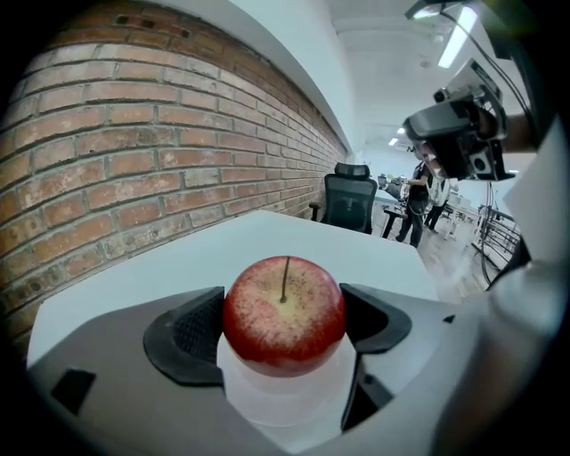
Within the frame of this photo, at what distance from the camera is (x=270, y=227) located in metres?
0.415

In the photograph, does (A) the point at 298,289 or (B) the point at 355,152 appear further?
(B) the point at 355,152

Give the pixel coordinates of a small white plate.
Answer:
(285, 405)

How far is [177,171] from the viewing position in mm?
277

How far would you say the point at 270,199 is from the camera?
2.113 feet

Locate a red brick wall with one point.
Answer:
[134, 151]

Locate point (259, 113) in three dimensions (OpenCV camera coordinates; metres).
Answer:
(-0.097, -0.456, 0.444)

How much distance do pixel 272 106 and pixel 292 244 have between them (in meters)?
0.617

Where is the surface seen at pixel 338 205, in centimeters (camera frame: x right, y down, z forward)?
(52.0, -19.7, 120.4)

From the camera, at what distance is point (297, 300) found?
7.2 centimetres

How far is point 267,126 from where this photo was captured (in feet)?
1.652

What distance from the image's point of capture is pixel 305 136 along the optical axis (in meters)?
0.814

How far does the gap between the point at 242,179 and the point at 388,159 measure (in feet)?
13.887

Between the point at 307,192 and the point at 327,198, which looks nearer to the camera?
the point at 307,192

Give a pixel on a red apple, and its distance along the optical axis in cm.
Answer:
(284, 313), 6.7 cm

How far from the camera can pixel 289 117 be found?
61.2 cm

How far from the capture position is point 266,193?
1.995ft

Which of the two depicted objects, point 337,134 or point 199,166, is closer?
point 199,166

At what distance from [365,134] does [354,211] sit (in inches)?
118.39

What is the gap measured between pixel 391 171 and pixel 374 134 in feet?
3.572
